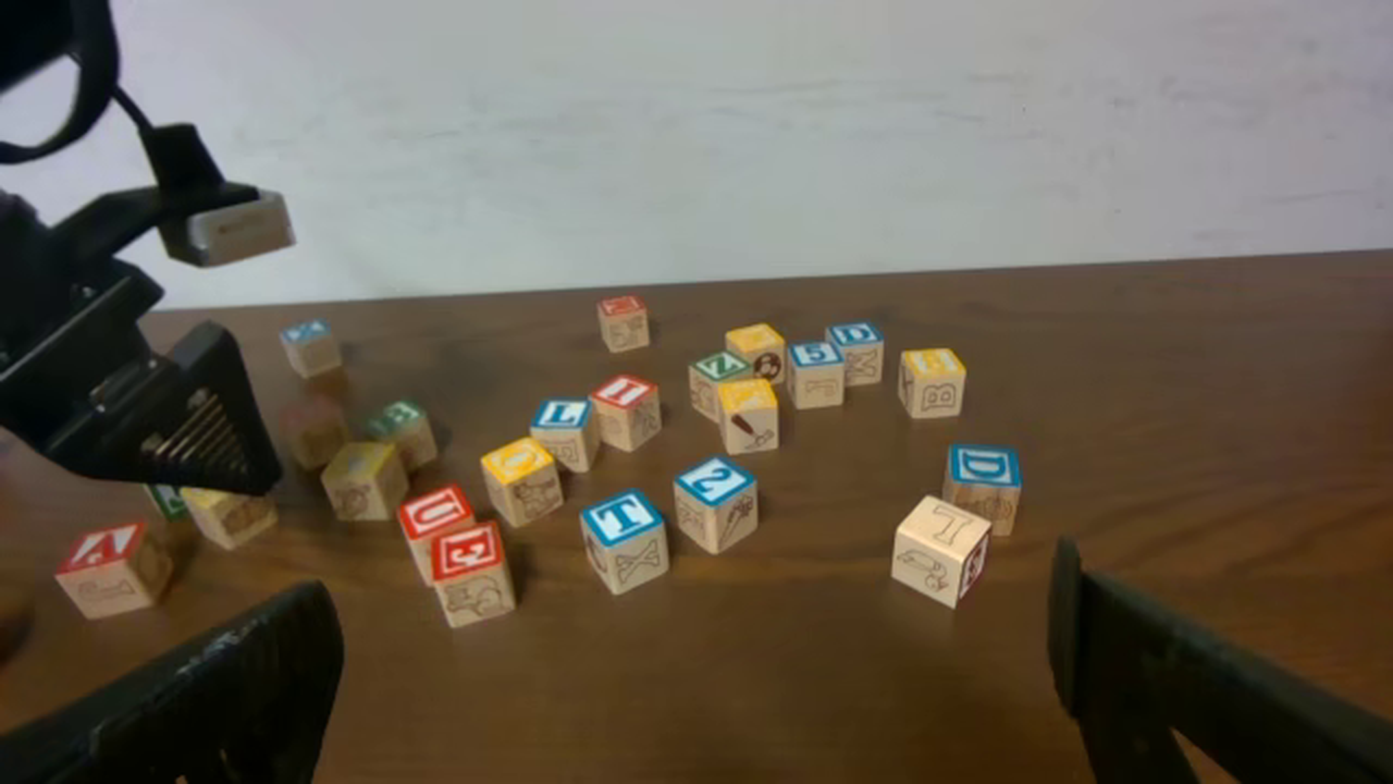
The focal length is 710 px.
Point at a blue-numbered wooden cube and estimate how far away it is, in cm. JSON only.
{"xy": [621, 523], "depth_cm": 31.7}
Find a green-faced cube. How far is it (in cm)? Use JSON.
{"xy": [723, 369], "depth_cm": 42.8}
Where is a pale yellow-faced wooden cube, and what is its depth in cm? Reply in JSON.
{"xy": [941, 534], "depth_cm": 29.9}
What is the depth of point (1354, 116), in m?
0.538
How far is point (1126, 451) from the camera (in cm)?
38.4
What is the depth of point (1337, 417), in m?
0.397
